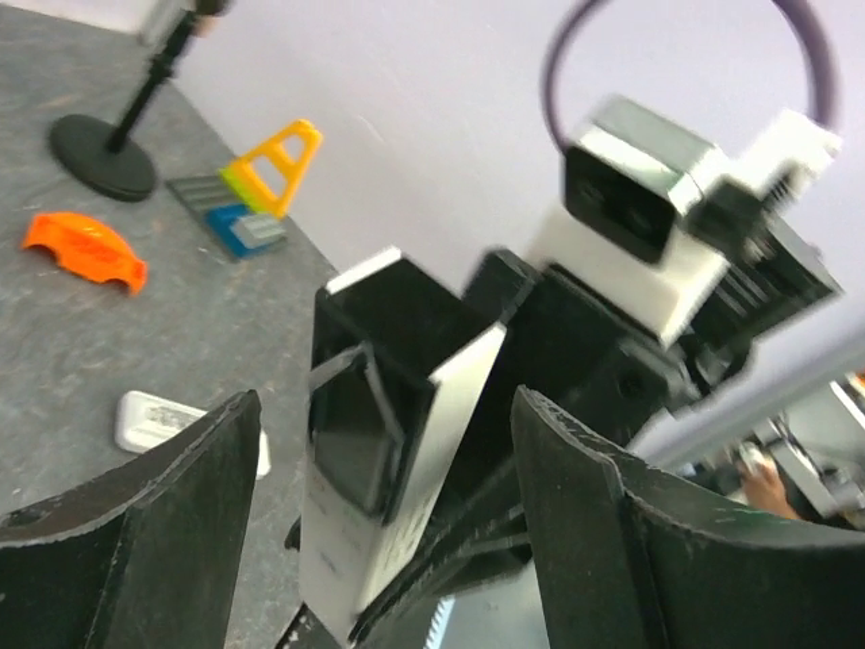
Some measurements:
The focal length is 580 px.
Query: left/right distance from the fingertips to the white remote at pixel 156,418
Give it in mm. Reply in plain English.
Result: Centering the tool tip on the white remote at pixel 156,418 calls for a sideways translation of 180 mm to the left.
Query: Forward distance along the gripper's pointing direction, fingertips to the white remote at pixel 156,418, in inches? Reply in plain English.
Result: In the gripper's forward direction, the gap from the tips to the white remote at pixel 156,418 measures 6.0 in.
